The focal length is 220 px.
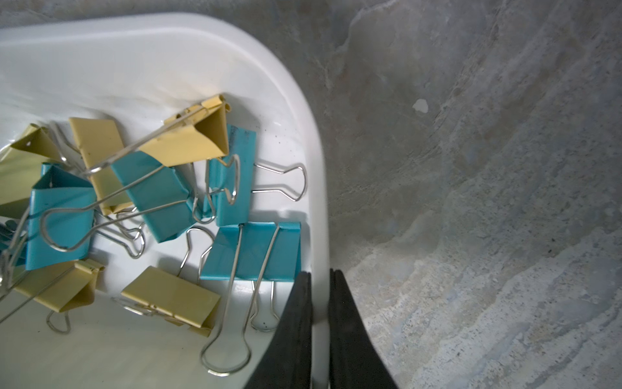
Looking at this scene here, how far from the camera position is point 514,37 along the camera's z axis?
127 millimetres

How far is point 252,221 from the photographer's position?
14.6 cm

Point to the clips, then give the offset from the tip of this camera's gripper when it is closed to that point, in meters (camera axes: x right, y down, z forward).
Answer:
(161, 188), offset (-0.091, -0.053, 0.035)

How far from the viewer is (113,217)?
0.146 metres

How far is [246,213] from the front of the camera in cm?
14.0

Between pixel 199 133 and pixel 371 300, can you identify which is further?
pixel 371 300

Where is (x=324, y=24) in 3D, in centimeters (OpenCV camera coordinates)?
(0.8, -9.7, 13.5)

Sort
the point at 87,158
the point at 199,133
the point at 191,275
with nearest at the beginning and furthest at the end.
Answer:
1. the point at 199,133
2. the point at 87,158
3. the point at 191,275

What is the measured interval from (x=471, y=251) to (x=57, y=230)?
10.19 inches

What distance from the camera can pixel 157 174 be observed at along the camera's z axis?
128 mm

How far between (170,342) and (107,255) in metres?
0.075

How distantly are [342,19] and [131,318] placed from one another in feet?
0.774

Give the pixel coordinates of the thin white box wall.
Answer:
[320,202]

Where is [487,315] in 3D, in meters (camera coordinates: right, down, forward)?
(0.105, 0.068, 0.130)

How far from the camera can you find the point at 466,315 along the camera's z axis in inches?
5.13

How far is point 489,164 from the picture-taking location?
0.424 feet

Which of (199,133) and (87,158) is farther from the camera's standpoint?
(87,158)

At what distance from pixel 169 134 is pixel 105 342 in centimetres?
15.4

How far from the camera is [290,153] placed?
136 millimetres
